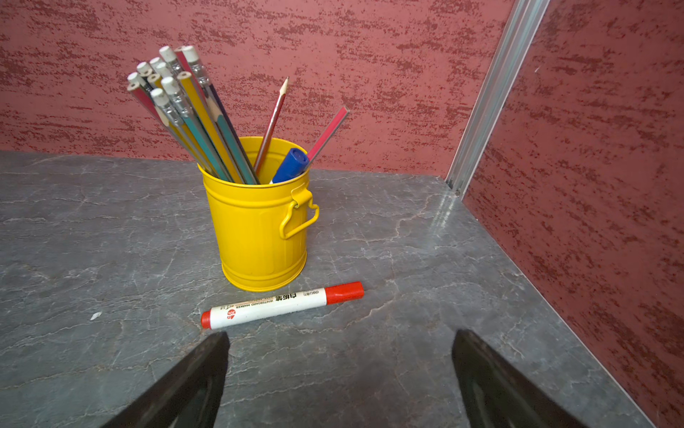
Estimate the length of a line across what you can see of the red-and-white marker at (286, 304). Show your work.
True size ≈ 14.6 cm
Edge pixels: (201, 320), (363, 290)
Apparent size = √((363 − 201)² + (320 − 290)²) = 165 px
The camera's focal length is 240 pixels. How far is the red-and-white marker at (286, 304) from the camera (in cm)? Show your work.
Depth = focal length × true size ÷ apparent size = 240 × 14.6 ÷ 165 = 21.2 cm
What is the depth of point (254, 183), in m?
0.196
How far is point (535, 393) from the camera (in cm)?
7.2
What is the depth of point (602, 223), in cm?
26.5
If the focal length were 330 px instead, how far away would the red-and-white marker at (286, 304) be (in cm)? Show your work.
Depth = focal length × true size ÷ apparent size = 330 × 14.6 ÷ 165 = 29.2 cm
